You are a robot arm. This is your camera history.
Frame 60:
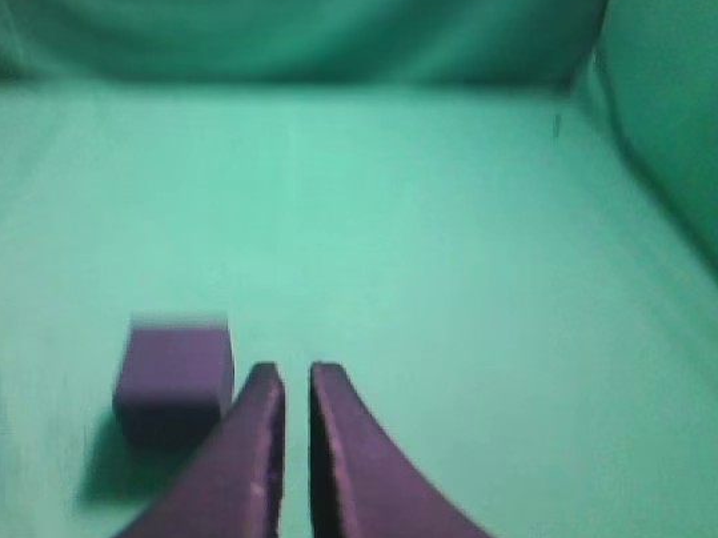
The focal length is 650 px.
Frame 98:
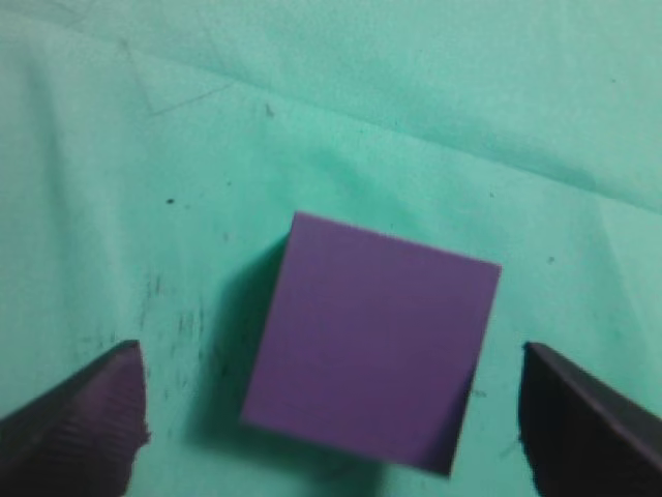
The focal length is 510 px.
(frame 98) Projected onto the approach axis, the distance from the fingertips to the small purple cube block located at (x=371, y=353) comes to 9 millimetres.
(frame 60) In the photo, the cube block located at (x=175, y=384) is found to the left of the gripper.
